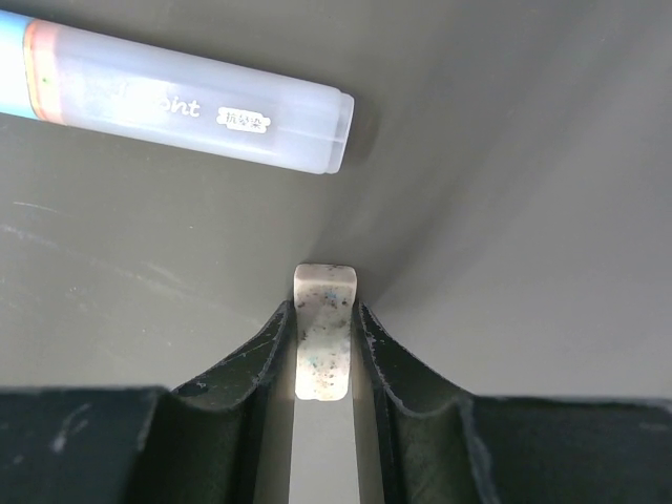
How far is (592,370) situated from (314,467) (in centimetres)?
13.0

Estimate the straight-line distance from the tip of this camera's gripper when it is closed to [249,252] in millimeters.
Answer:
35

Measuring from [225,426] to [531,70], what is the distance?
0.391 feet

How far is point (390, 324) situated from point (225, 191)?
76 millimetres

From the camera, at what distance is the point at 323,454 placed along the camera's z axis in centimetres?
19.2

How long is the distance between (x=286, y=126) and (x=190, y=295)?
0.245 ft

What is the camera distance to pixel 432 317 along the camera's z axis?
0.501 feet

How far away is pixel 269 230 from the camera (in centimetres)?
13.5

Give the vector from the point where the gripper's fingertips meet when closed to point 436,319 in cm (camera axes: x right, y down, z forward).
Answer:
(4.1, 0.4, 0.4)

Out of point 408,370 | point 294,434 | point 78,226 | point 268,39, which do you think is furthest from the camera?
point 78,226

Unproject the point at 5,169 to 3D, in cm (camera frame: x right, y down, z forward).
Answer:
(-10.1, -2.6, 12.4)

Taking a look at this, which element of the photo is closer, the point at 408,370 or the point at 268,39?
the point at 408,370

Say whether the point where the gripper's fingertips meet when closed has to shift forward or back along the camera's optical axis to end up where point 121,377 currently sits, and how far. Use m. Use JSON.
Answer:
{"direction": "forward", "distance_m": 0.019}

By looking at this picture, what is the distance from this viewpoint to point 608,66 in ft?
0.36

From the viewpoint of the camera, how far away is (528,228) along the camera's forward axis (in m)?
0.14

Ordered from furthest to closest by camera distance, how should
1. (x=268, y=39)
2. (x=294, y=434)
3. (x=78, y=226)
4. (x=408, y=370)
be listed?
(x=78, y=226)
(x=268, y=39)
(x=408, y=370)
(x=294, y=434)

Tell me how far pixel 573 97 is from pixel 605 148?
0.065ft

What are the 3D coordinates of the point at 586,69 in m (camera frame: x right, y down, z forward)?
(0.068, -0.051, 0.111)

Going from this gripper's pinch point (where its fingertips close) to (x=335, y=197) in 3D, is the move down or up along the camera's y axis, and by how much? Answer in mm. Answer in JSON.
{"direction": "up", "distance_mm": 38}

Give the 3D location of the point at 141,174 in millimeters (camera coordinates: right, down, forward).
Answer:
(-60, -25, 125)

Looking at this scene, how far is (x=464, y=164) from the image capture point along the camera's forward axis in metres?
0.12

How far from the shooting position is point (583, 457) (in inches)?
1.21

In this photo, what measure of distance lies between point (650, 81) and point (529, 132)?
0.03 meters

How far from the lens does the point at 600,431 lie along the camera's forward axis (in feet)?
0.10

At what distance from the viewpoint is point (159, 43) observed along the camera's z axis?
10.7 cm

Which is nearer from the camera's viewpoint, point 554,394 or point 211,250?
point 211,250

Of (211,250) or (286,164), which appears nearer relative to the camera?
(286,164)
